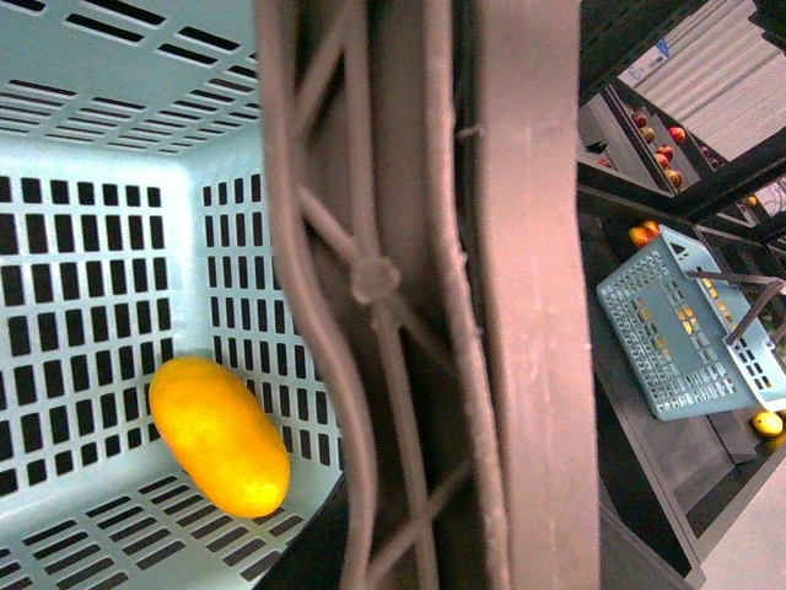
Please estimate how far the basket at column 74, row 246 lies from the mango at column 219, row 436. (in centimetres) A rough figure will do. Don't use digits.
fourteen centimetres
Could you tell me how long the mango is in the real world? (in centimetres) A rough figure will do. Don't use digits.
eleven centimetres
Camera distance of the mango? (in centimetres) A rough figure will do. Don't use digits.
twenty-seven centimetres
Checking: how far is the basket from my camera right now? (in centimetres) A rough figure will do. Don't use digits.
twenty-eight centimetres
